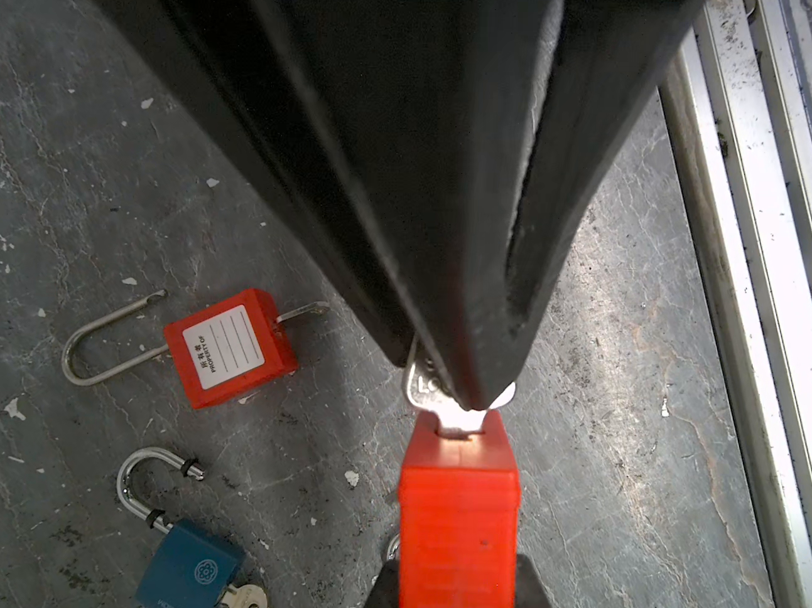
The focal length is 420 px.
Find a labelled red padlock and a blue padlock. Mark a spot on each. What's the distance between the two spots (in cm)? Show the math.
Labelled red padlock: at (229, 346), depth ≈ 19.1 cm
Blue padlock: at (196, 560), depth ≈ 19.4 cm
Difference across the image ≈ 9.4 cm
Depth difference = 19.4 - 19.1 = 0.3 cm
Total distance = sqrt(difference across the image^2 + depth difference^2) = sqrt(9.4^2 + 0.3^2) = 9.4 cm
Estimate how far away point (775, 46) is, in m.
0.224
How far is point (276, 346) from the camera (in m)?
0.192
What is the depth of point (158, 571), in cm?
19.3
